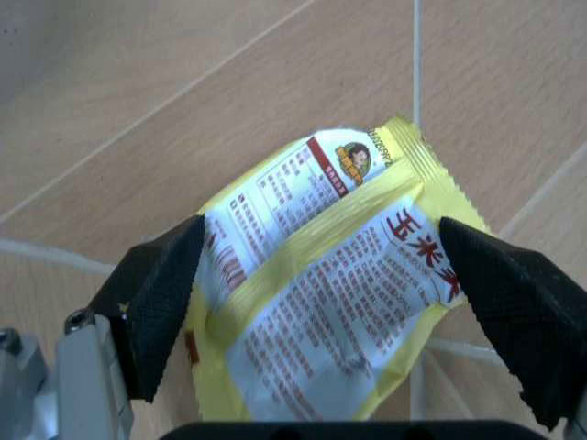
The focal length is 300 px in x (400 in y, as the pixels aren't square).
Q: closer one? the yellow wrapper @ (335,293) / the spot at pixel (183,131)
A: the yellow wrapper @ (335,293)
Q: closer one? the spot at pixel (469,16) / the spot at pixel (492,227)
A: the spot at pixel (492,227)
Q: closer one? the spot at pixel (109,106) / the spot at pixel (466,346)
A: the spot at pixel (466,346)
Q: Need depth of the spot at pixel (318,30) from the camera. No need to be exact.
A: 181 mm
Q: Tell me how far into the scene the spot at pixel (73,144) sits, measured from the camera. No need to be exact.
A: 167 mm
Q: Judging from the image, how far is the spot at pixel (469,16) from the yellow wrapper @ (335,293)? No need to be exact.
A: 156 mm
